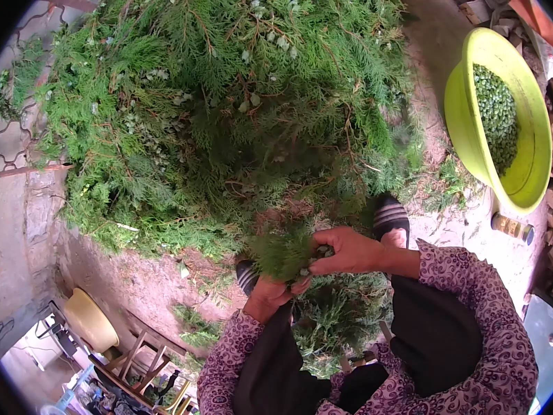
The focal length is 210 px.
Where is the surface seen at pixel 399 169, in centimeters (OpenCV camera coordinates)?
(29.1, -9.0, 43.9)

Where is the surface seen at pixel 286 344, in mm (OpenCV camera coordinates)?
(15, 244, 322)

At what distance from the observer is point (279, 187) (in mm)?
473

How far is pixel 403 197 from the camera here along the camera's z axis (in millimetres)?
458

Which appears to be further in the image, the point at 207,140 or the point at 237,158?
the point at 237,158

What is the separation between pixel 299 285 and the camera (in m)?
0.323

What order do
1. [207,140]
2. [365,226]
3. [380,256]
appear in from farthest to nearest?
[365,226]
[207,140]
[380,256]

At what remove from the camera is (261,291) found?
0.333 meters

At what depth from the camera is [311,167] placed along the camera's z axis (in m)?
0.443

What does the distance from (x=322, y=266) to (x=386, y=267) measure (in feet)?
0.308

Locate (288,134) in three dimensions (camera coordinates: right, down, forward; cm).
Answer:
(1.7, -10.7, 29.7)

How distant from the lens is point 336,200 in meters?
0.484

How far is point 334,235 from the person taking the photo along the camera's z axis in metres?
0.295

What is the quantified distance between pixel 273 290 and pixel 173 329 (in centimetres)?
66.0

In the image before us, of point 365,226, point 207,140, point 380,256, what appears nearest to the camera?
point 380,256

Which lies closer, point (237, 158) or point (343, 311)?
point (237, 158)

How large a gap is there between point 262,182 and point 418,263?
0.322 metres

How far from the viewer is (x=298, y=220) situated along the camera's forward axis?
1.637 ft

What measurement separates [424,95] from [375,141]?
0.716 ft

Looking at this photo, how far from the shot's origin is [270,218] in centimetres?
52.0

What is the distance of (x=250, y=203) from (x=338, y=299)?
343 mm

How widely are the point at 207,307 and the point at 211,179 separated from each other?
1.501 feet

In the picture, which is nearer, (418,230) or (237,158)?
(237,158)
